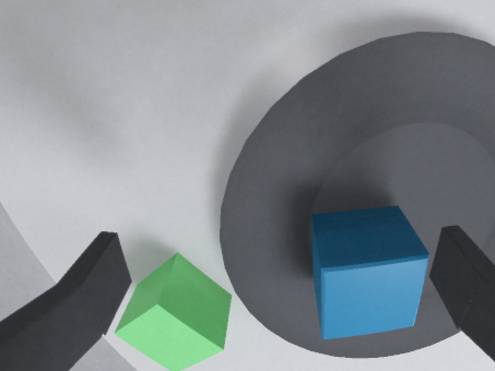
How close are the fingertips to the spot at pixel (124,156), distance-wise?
92 mm
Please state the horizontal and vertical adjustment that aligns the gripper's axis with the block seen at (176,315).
left: 45 mm, then down: 45 mm
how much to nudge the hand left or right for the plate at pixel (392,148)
right: 50 mm
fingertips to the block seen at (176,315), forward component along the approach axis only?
15 mm
